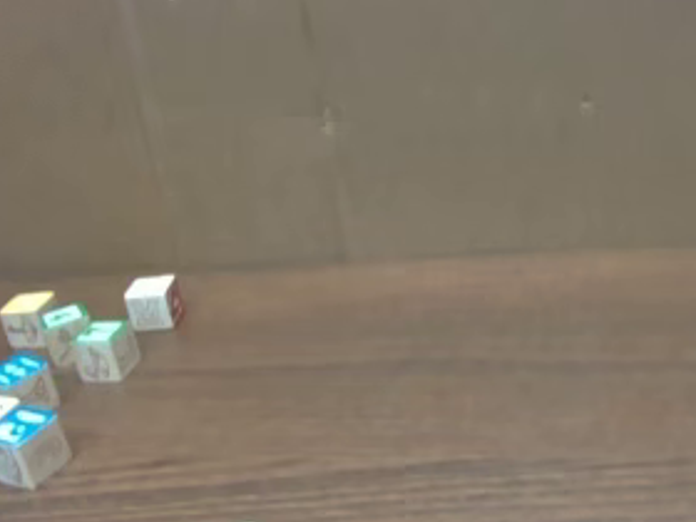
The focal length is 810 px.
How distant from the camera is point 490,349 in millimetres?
495

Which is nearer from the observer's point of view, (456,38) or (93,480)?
(93,480)

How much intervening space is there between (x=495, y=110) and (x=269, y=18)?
17.7 cm

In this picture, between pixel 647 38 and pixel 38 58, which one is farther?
pixel 38 58

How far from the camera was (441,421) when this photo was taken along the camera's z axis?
43.7cm

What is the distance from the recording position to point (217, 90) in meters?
0.624

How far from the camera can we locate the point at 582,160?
58.4cm

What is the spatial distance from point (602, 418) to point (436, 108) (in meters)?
0.273

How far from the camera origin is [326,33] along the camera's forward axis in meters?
0.587

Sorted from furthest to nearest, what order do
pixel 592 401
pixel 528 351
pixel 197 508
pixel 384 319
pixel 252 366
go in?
1. pixel 384 319
2. pixel 252 366
3. pixel 528 351
4. pixel 592 401
5. pixel 197 508

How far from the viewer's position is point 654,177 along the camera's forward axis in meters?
0.578

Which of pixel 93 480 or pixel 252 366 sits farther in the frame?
pixel 252 366

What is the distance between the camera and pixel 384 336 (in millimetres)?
534

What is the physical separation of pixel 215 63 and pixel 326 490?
35.1 cm

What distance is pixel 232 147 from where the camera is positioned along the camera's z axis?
0.641 metres

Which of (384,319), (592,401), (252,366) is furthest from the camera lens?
(384,319)

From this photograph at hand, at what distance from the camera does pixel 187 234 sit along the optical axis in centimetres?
68.4

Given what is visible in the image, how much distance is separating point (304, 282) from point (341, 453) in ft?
0.762

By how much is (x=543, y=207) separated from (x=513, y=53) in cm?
11.7

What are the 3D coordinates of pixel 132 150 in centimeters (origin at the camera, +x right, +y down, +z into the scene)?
(-17.2, -8.9, 66.3)

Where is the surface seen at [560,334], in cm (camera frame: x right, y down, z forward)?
(13.5, 4.6, 50.1)

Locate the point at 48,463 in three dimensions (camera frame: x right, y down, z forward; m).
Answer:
(-0.162, 0.110, 0.444)
